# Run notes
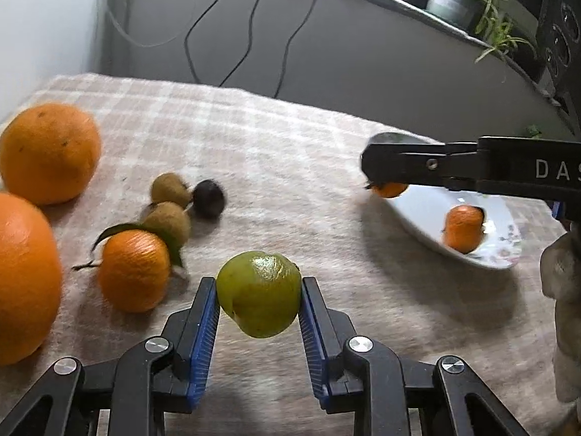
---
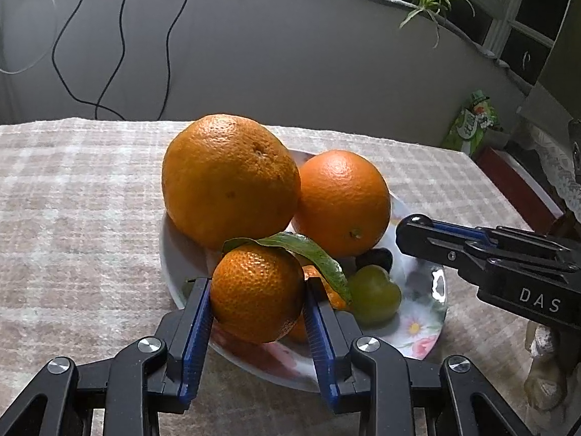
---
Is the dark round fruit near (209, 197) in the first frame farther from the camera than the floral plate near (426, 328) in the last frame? yes
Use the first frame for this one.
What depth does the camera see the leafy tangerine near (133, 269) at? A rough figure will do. 12 centimeters
